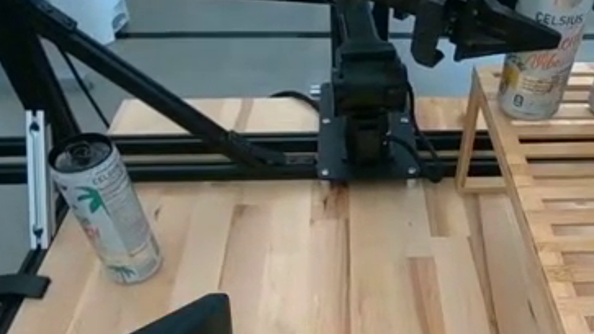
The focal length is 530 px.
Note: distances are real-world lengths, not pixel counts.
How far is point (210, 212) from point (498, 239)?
33.9cm

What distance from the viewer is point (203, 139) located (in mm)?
652

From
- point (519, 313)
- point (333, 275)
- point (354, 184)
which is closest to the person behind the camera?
point (519, 313)

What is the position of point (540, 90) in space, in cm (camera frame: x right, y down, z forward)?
(20.8, -6.6, 43.5)

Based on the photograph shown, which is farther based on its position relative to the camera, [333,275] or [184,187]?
[184,187]

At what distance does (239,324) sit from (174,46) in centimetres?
246.2

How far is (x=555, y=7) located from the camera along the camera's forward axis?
0.390 metres

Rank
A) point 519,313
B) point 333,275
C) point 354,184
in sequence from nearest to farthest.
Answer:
point 519,313
point 333,275
point 354,184

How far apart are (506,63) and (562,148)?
0.088 m

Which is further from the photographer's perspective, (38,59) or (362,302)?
(38,59)

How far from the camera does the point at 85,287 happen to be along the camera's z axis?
0.577 meters

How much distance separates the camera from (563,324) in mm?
301

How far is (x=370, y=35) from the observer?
603 mm

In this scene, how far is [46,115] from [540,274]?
55.2 centimetres

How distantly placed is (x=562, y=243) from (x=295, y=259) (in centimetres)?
30.2

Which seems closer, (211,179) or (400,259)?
(400,259)

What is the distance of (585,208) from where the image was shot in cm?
37.2

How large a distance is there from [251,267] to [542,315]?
308 millimetres

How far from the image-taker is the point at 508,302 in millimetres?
508

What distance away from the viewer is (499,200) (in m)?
0.620

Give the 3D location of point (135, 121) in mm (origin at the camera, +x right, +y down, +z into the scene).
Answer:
(-220, -59, 779)

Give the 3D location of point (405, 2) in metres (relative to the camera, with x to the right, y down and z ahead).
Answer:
(0.090, -0.135, 0.444)

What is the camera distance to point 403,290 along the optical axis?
533 millimetres
